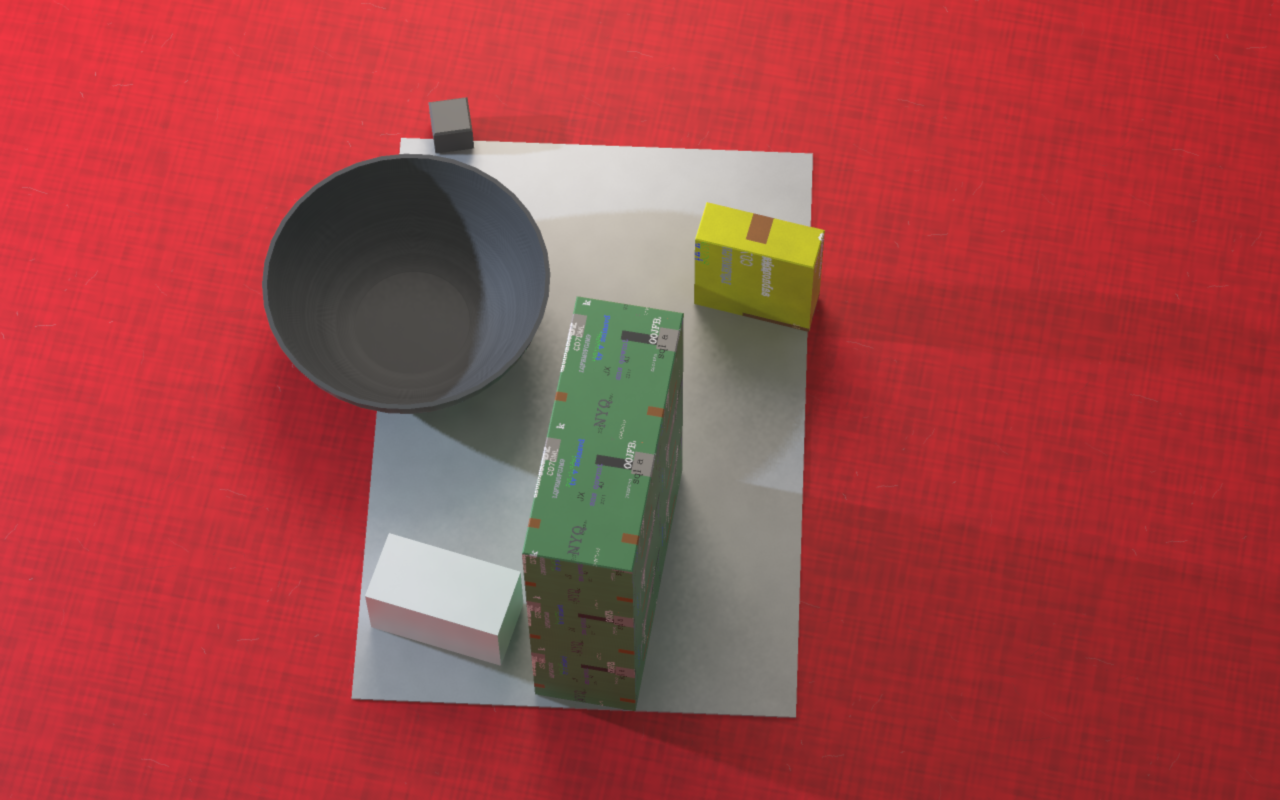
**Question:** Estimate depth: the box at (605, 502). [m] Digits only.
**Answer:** 1.93

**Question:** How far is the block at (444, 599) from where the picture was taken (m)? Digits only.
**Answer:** 2.09

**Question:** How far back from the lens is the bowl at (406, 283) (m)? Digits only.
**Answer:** 2.23

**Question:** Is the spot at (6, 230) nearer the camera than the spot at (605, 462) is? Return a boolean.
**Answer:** False

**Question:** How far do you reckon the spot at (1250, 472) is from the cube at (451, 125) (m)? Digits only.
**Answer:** 0.55

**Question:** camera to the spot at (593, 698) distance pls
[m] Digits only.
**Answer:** 2.10

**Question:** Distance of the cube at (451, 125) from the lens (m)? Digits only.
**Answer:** 2.25

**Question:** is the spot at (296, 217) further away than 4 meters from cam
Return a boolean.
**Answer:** False

